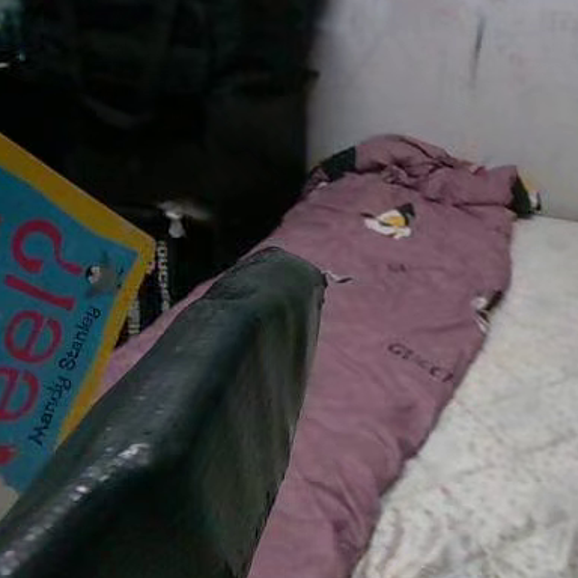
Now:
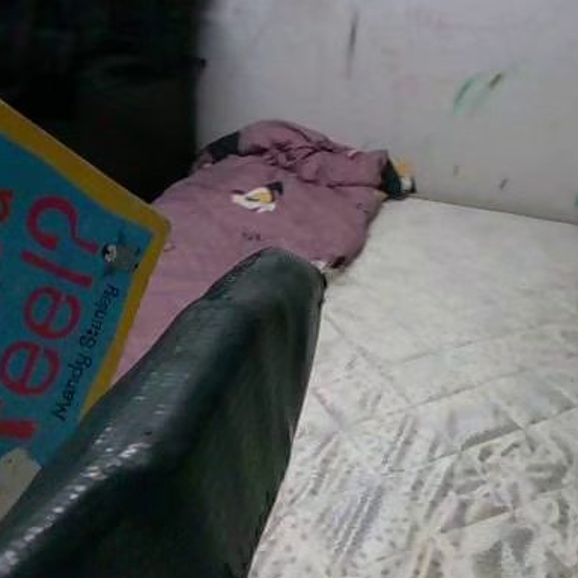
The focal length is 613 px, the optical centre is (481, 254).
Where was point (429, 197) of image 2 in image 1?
[558, 216]
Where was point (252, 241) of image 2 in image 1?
[398, 273]
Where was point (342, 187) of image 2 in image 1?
[470, 207]
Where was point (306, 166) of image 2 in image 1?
[429, 183]
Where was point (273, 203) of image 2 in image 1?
[407, 228]
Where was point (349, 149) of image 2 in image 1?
[470, 164]
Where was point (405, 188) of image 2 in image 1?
[533, 206]
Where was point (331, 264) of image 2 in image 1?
[491, 300]
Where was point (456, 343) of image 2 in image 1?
out of view
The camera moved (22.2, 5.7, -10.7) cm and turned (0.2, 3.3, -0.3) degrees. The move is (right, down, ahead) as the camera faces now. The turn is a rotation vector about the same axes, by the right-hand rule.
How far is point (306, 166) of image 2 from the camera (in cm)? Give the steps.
Match in image 1: (429, 183)
Lens distortion: small
With the camera's turn undone = (429, 183) rotated by (-0.2, -3.3, 0.3) degrees = (394, 184)
Shift in x = 394 - 306 = 88 px
Pixels from centre = 394 - 481 = -87 px
Depth = (focal length * move right - pixels from centre * move ahead) / shift = (613 * 22.2 - (-87) * (-10.7)) / 88 = (13608.6 - 930.9) / 88 = 12677.7 / 88 = 144.1 cm
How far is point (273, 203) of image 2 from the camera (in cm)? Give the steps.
Match in image 1: (407, 228)
Lens distortion: small
With the camera's turn undone = (407, 228) rotated by (-0.2, -3.3, 0.3) degrees = (371, 229)
Shift in x = 371 - 273 = 98 px
Pixels from centre = 371 - 481 = -110 px
Depth = (focal length * move right - pixels from centre * move ahead) / shift = (613 * 22.2 - (-110) * (-10.7)) / 98 = (13608.6 - 1177) / 98 = 12431.6 / 98 = 126.9 cm
